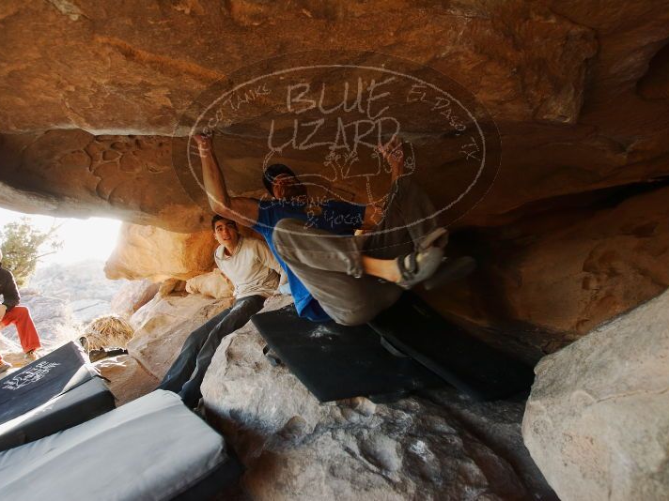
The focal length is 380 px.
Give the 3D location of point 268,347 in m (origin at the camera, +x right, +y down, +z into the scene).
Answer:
(-0.39, 0.57, 2.25)

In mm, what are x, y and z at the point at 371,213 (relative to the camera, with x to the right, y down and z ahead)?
(213, -213, 2194)

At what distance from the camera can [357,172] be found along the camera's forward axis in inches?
101

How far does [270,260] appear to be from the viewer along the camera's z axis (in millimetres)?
3668

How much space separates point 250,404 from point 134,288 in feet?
24.8

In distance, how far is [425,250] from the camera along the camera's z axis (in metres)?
1.57

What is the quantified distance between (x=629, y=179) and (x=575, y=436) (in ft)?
6.75

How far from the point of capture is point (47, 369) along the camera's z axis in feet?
10.2

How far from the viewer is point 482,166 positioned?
2385 millimetres

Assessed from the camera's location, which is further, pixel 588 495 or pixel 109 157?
pixel 109 157

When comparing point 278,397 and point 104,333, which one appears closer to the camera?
point 278,397

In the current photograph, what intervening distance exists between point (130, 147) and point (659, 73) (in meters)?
3.29

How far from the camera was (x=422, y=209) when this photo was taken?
1872 mm

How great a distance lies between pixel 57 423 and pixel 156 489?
1.17 metres

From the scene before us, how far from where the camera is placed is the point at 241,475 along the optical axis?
1.53m

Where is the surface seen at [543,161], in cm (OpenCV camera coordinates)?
(133, -56, 243)

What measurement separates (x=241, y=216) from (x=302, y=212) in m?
0.41

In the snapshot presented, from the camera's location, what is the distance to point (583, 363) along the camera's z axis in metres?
1.20

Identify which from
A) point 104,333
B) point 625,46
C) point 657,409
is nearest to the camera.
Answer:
point 657,409

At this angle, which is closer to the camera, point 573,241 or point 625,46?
point 625,46

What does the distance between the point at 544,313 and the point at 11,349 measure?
26.4 feet

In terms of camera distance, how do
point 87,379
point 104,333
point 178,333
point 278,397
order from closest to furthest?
point 278,397, point 87,379, point 178,333, point 104,333

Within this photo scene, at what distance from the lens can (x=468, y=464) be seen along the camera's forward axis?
1.42 meters
